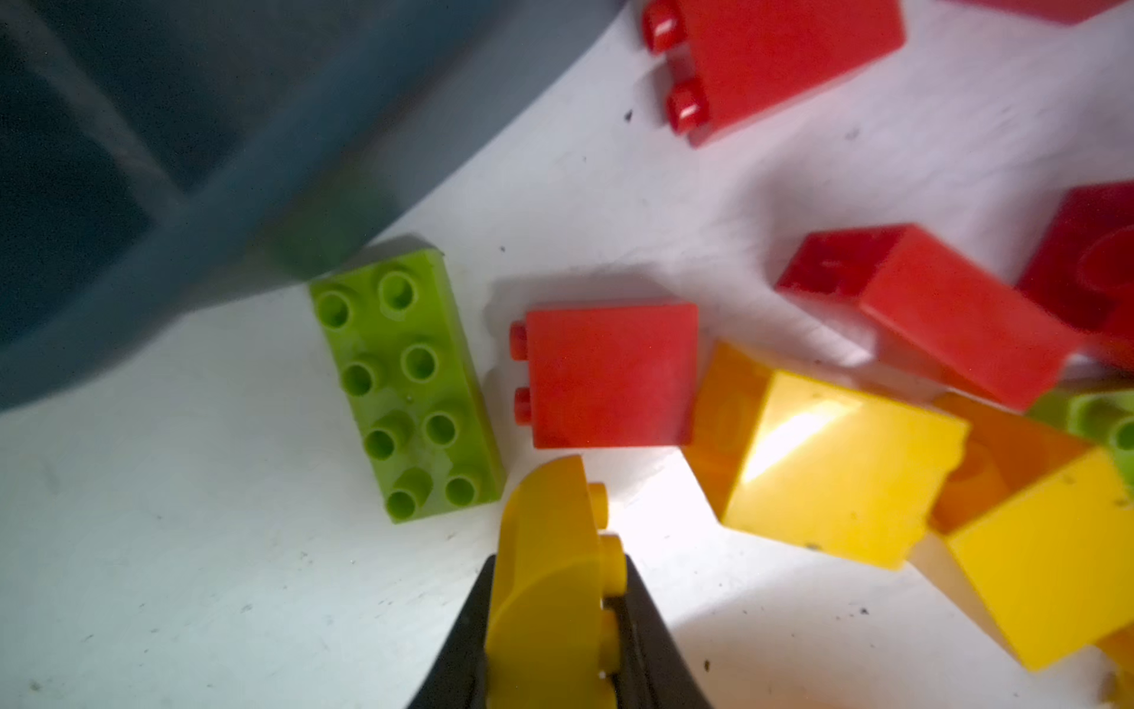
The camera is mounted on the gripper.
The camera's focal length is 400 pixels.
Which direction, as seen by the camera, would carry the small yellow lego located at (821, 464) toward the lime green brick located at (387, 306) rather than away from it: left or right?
Left.
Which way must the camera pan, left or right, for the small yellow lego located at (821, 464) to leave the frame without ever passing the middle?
Left.
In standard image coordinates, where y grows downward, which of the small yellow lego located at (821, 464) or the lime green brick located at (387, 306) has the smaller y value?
The lime green brick.
